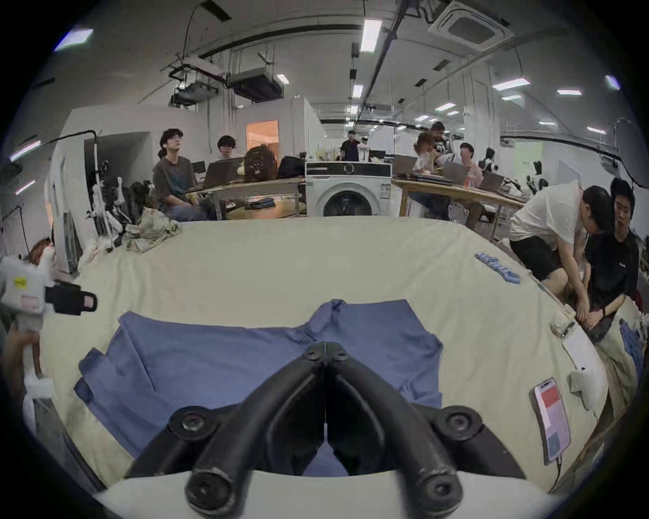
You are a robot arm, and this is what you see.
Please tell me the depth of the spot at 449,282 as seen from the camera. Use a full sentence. From the viewpoint of this photo, the spot at 449,282 is 41.6 cm away.
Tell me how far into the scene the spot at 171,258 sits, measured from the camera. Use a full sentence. The camera sees the spot at 171,258 at a depth of 55.9 cm.
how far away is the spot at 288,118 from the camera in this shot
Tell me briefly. The depth of the spot at 288,118 is 484.1 cm.
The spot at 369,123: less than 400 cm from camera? no
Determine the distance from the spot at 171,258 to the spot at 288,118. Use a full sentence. As the crow flies, the spot at 171,258 to the spot at 288,118 is 614.5 cm.
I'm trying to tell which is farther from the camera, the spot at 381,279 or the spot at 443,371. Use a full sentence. In this photo, of the spot at 381,279 and the spot at 443,371, the more distant one is the spot at 381,279.
